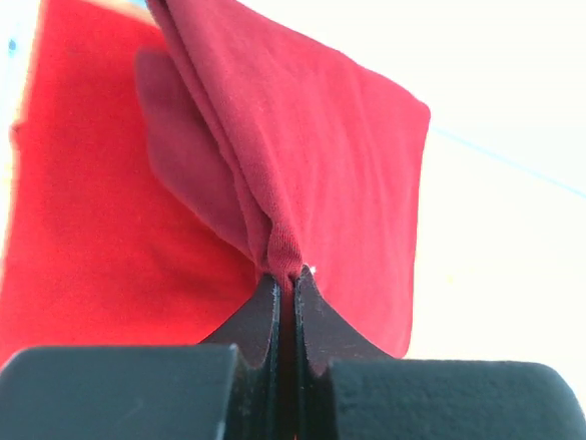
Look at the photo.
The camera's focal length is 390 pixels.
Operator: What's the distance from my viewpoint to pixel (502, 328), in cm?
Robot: 49.6 centimetres.
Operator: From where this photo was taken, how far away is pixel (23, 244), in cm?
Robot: 19.7 centimetres.
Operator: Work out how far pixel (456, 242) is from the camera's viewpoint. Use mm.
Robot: 443 millimetres.
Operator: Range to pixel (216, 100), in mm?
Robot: 172 millimetres.
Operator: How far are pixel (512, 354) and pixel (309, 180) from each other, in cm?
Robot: 44.7 centimetres.
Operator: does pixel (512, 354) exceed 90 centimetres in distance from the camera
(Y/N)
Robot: N.
